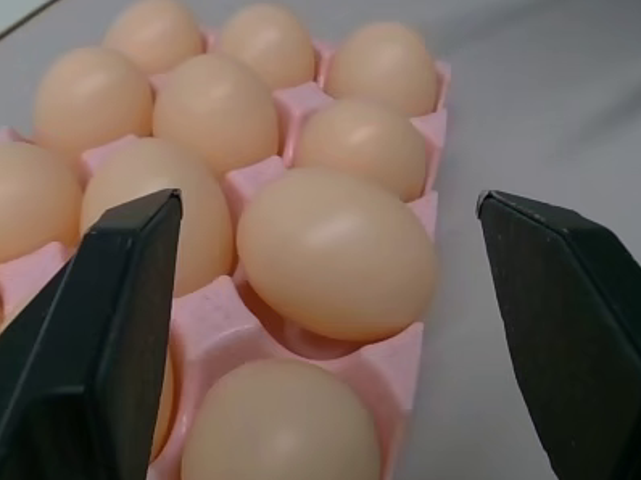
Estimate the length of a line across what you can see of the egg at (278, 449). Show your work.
Real size ≈ 3.6 cm
Edges: (188, 441), (380, 460)
Apparent size = √((380 − 188)² + (460 − 441)²) = 193 px
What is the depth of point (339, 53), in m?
0.220
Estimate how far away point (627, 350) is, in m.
0.064
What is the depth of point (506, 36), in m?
0.292
